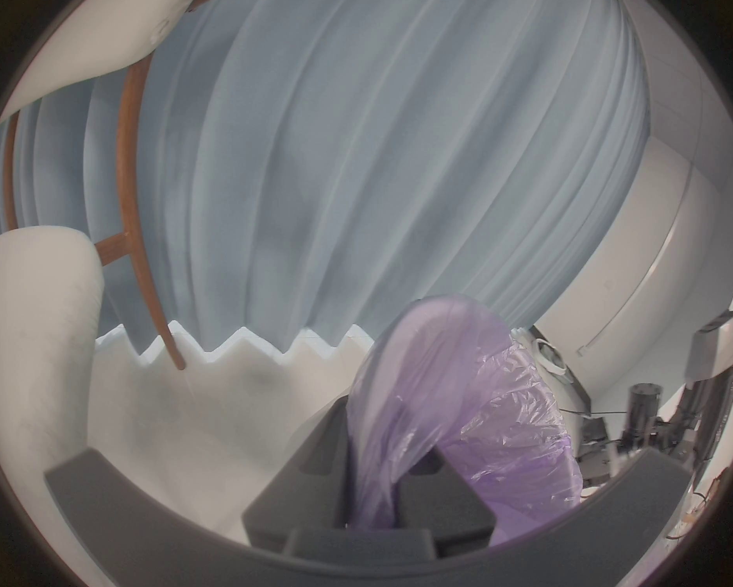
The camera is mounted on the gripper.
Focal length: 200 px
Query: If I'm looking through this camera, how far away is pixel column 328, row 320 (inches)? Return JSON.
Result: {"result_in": 23.6}
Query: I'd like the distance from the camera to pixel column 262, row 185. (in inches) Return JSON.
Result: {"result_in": 12.4}
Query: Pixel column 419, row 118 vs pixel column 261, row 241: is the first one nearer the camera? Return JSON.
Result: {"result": true}
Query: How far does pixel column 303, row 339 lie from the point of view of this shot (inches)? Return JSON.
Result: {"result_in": 25.4}
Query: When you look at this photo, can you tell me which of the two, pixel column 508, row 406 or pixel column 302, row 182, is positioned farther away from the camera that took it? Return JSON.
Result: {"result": "pixel column 302, row 182"}
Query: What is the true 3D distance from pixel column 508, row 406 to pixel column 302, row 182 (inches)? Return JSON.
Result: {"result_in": 15.3}
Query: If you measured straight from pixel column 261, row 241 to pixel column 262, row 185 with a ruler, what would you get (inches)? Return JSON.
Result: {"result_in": 4.5}
